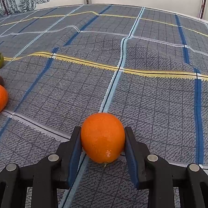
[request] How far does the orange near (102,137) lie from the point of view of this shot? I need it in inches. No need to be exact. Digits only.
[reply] 4
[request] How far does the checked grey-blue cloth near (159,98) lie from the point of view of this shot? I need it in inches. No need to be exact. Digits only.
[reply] 6
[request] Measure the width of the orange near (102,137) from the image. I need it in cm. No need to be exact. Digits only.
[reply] 3
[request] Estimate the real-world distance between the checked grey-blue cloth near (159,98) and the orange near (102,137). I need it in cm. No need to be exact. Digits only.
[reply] 9
